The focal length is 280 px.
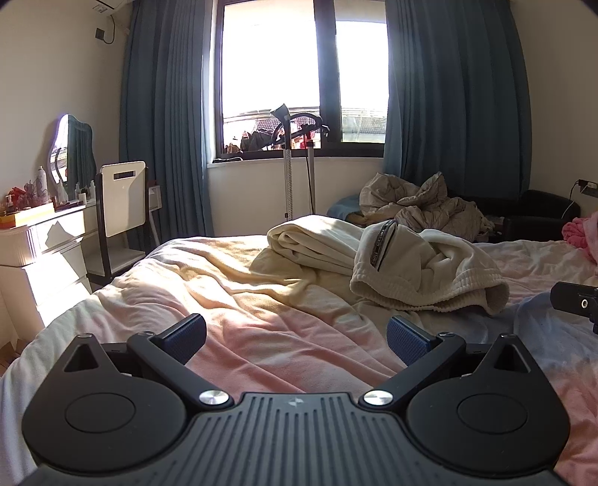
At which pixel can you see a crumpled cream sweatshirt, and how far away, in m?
[422, 269], 0.462 m

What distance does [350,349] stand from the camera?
0.330 m

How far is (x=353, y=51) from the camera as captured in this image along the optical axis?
158.9 centimetres

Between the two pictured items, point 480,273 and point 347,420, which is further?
point 480,273

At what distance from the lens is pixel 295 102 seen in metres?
1.792

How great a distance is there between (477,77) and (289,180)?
60.35 inches

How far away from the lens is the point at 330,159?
172.9 centimetres

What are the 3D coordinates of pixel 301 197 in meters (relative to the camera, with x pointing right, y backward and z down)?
(0.035, -1.743, -0.324)

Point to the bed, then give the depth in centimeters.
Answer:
(262,318), 40.3 centimeters

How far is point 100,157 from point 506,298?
6.976 ft

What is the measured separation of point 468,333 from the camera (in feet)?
1.127

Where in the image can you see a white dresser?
(41, 247)

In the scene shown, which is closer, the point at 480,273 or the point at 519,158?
the point at 480,273

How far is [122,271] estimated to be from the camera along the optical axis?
124.2 centimetres

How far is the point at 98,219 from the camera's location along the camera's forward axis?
3.378ft

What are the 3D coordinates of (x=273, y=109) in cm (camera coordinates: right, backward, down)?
(-11.7, -134.7, -74.0)

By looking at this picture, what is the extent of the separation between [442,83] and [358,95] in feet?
1.954

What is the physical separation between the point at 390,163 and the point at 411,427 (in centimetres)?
173.4

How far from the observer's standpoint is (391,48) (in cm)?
138.1
